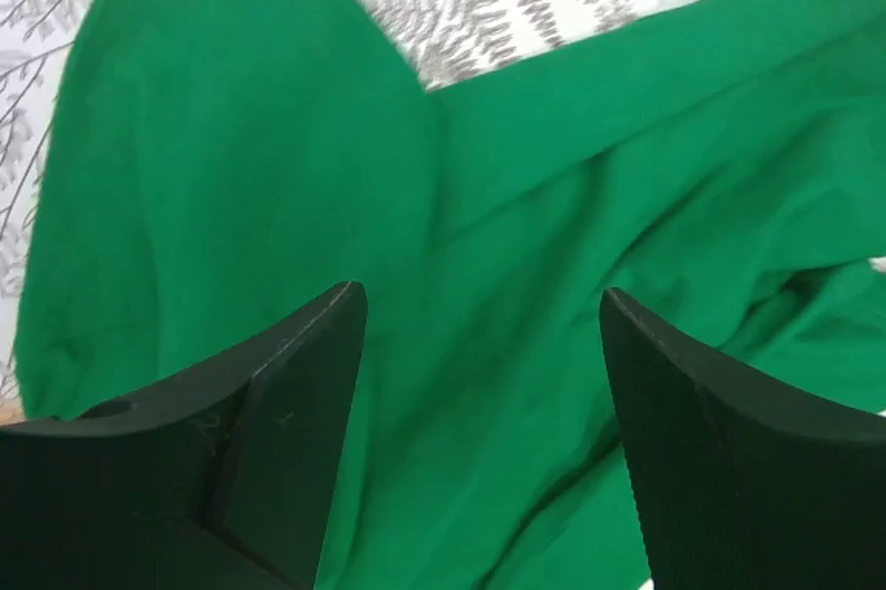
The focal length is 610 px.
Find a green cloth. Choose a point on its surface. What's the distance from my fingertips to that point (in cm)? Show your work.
Where the fingertips would meet: pixel (477, 298), depth ~ 14.9 cm
Green cloth: pixel (713, 158), depth ~ 23.8 cm
Ahead = object depth - fingertip depth = 23.8 - 14.9 = 8.9 cm
Right of the fingertips ~ 9.2 cm
Down from the fingertips ~ -4.4 cm
Straight-line distance = sqrt(ahead**2 + right**2 + down**2) = sqrt(8.9**2 + 9.2**2 + (-4.4)**2) = 13.5 cm
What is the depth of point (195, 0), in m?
0.197
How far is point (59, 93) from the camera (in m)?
0.196
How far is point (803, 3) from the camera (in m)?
0.227
